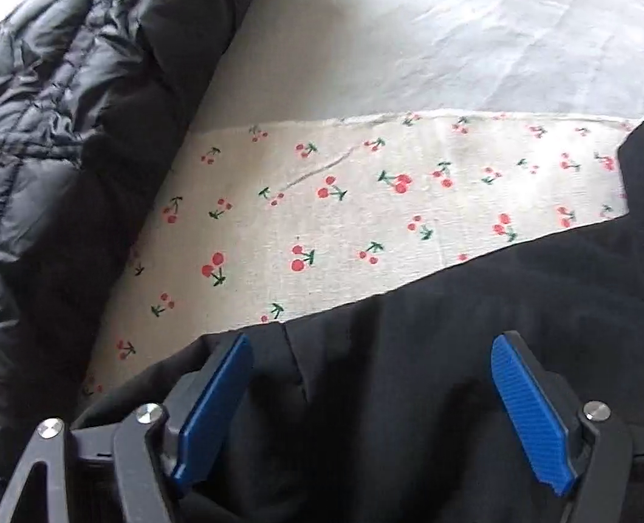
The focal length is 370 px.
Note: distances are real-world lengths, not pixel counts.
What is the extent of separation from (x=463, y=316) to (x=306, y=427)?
0.260 ft

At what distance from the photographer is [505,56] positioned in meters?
0.230

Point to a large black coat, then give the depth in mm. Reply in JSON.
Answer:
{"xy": [426, 365], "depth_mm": 141}

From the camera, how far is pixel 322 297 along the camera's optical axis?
0.615 feet

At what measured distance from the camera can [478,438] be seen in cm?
12.8

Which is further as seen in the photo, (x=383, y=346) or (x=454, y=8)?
(x=454, y=8)

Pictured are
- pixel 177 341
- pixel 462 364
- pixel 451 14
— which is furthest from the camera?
pixel 451 14

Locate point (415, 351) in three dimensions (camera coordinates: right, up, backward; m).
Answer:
(0.037, -0.037, -0.144)

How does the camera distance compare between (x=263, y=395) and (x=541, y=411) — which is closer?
(x=541, y=411)

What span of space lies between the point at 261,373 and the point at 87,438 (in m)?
0.082

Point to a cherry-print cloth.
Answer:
(361, 223)

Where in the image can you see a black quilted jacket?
(39, 150)

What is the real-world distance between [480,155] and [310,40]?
0.155 m

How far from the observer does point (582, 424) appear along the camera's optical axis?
62 mm

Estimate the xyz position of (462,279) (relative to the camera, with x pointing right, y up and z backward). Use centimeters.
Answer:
(6.3, -0.9, -15.8)

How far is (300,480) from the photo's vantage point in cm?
13.0

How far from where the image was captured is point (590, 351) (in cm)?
13.6

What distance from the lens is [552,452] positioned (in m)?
0.064

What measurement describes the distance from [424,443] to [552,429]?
7.3 centimetres

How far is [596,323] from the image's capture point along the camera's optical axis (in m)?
0.139
